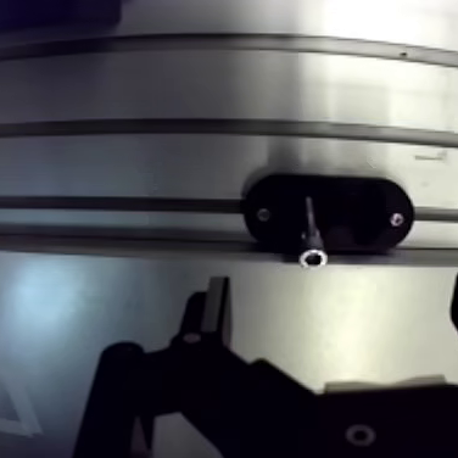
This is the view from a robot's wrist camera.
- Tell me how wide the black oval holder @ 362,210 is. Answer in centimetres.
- 4.7 cm.
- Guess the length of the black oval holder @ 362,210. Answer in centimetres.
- 10.6 cm.
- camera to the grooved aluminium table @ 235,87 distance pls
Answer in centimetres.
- 25.4 cm.
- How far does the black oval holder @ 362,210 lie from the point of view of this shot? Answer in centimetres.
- 27.4 cm.
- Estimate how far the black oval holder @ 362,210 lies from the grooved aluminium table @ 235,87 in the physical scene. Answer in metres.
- 0.103 m.
